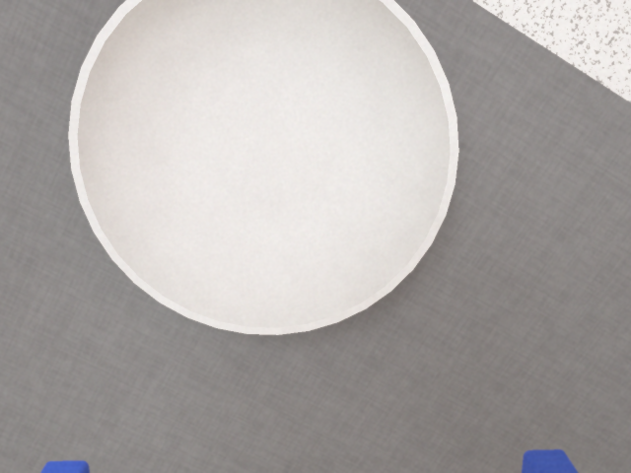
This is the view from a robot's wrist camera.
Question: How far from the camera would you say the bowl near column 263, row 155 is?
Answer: 24.2 cm.

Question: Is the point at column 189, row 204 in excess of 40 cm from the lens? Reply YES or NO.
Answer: NO.

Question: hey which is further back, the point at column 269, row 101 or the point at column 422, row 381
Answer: The point at column 422, row 381.

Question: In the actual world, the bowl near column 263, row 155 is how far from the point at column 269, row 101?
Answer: 2.1 cm.

